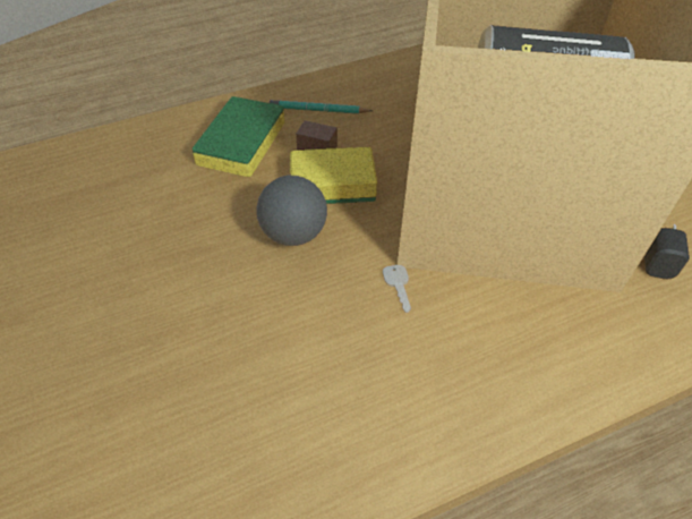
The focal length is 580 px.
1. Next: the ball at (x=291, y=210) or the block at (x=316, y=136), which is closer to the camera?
The ball is the nearer one.
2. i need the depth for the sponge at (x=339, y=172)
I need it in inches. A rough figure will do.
Around 23 in.
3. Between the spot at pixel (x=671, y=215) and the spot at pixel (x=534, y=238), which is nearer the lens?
The spot at pixel (x=534, y=238).
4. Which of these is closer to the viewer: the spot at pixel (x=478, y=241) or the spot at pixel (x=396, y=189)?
The closer one is the spot at pixel (x=478, y=241).
